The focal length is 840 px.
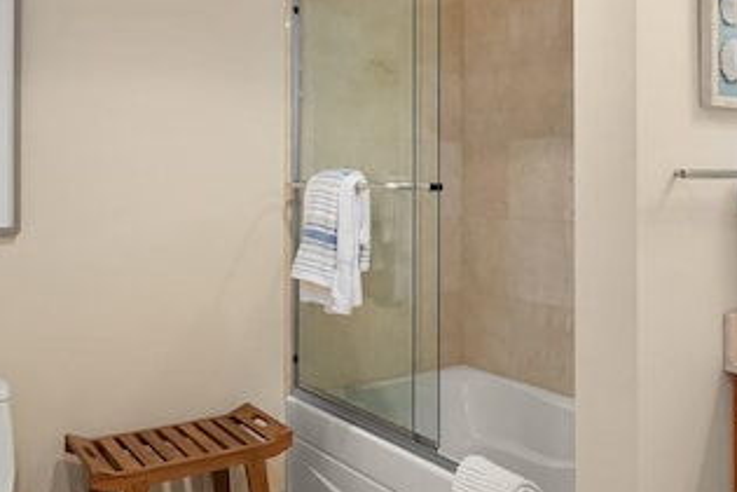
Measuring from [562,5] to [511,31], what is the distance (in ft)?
0.99

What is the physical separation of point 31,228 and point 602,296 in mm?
1869

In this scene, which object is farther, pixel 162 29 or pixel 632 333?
pixel 162 29

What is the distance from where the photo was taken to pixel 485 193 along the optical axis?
11.0 ft

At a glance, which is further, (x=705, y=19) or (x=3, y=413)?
(x=3, y=413)

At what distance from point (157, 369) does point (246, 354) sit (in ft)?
1.05

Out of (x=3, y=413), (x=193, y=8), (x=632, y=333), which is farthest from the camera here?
(x=193, y=8)

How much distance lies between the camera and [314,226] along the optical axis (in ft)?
9.37

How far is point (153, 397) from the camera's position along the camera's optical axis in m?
3.01

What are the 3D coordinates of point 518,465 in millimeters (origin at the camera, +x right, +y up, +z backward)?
(506, -740, -2763)

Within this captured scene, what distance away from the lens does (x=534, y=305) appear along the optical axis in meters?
3.11

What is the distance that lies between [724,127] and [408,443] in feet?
4.44

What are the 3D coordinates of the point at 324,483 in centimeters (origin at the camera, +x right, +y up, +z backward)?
(-15, -84, -297)

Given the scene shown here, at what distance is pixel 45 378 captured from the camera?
2831 millimetres

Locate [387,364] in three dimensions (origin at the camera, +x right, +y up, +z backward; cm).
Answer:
(7, -41, -290)

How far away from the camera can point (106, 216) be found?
292 centimetres

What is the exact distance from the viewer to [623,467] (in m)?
1.67

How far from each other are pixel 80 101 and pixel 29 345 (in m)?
0.79

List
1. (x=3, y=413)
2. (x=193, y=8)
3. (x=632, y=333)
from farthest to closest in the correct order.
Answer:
(x=193, y=8), (x=3, y=413), (x=632, y=333)

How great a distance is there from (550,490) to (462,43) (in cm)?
184

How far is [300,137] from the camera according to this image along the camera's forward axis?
10.7ft

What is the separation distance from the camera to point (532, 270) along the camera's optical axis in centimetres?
313

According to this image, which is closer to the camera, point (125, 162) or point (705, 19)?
point (705, 19)
